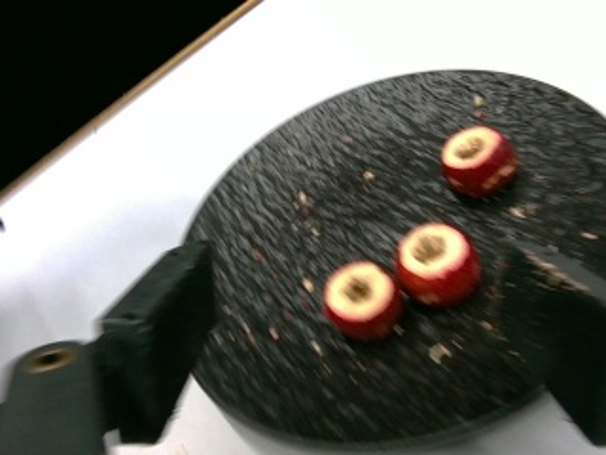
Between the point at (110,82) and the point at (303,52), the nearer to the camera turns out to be the point at (303,52).
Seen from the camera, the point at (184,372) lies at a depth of 7.7 centimeters.
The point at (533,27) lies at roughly 26.1 centimeters from the camera.
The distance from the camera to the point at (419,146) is 21.5 centimeters.
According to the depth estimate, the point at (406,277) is 15.3 centimeters from the camera.
